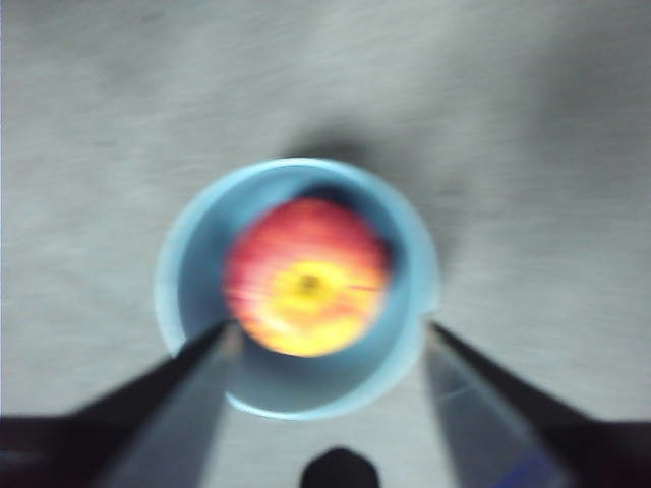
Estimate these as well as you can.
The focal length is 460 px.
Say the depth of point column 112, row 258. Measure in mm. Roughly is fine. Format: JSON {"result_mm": 263}
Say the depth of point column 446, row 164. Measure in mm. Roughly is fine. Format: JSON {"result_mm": 256}
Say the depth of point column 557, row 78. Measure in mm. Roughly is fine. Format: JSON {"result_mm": 249}
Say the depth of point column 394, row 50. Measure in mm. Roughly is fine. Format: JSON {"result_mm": 249}
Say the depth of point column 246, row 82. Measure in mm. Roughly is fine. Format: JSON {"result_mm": 252}
